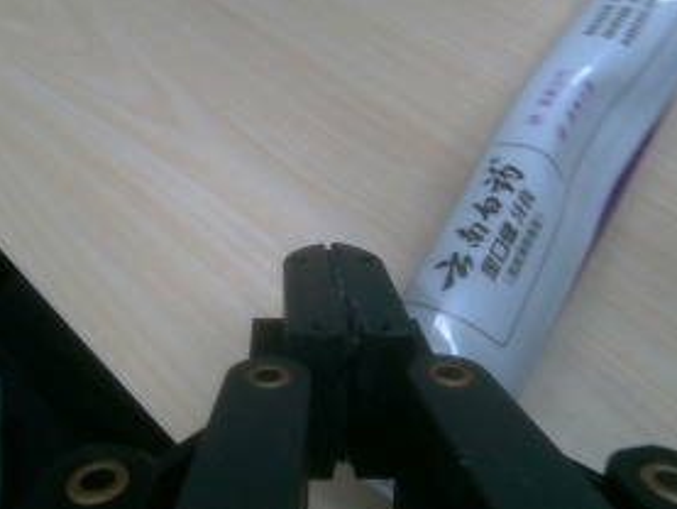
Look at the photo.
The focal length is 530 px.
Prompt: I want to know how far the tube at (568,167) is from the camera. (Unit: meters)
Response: 0.141 m from the camera.

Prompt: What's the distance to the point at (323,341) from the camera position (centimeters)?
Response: Looks like 8.0 cm.

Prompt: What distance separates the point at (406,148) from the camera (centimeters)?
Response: Depth: 15.7 cm.

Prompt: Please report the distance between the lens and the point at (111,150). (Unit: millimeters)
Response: The camera is 154 mm from the point at (111,150).

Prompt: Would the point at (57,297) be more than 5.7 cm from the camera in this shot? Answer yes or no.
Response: Yes

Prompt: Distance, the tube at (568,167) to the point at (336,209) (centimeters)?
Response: Close to 5.9 cm.

